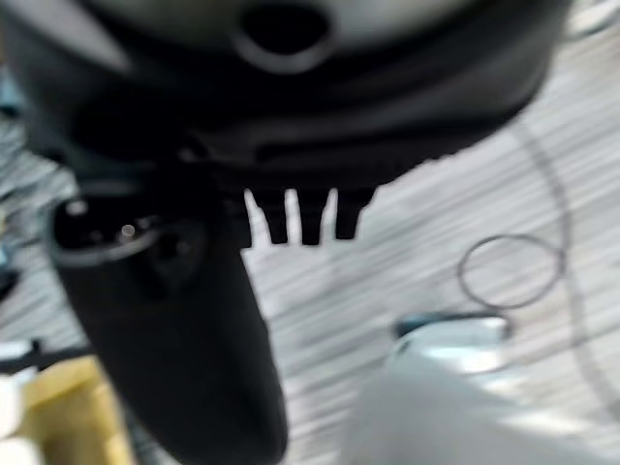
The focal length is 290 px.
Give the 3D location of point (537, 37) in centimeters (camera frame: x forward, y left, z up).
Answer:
(4.4, -3.6, 3.2)

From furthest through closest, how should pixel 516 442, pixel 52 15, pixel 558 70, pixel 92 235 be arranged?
pixel 558 70
pixel 516 442
pixel 92 235
pixel 52 15

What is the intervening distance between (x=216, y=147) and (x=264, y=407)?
7.2 centimetres

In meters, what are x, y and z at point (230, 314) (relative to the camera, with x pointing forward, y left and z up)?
(0.069, 0.019, -0.017)

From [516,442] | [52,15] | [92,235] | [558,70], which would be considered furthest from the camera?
[558,70]

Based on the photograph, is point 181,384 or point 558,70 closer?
point 181,384

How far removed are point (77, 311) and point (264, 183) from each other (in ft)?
0.151

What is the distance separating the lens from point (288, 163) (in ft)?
0.197

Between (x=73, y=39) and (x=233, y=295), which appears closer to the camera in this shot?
(x=73, y=39)

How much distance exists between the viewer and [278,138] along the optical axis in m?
0.053

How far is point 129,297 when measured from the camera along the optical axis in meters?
0.055

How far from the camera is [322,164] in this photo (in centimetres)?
6.2

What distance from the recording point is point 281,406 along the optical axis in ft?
0.305

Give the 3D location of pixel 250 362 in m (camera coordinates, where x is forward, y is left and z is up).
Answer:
(0.077, 0.016, -0.032)

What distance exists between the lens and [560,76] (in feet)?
1.758

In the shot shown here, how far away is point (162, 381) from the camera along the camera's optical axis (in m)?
0.066

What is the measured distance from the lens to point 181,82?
43 millimetres

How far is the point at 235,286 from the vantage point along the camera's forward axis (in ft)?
0.231

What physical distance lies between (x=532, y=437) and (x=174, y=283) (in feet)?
0.757

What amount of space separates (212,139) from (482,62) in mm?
46

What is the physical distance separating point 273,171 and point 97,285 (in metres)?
0.040

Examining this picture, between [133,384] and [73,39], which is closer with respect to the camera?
[73,39]

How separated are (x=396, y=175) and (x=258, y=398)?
0.070 metres
